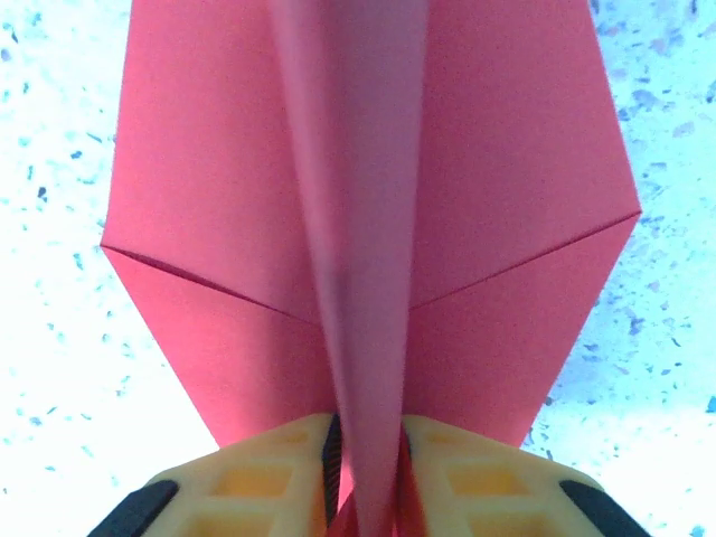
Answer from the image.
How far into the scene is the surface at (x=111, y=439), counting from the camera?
9.6 cm
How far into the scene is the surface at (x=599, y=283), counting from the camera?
8.4 cm
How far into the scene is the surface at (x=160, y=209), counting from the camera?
8.4 cm
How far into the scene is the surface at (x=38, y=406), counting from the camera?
9.5 cm
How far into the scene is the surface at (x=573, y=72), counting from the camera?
7.5 cm
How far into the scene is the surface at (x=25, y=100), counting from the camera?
8.1 cm
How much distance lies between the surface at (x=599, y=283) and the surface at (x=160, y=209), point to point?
8.6 cm
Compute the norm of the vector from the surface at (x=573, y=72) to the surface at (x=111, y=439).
11.9 cm
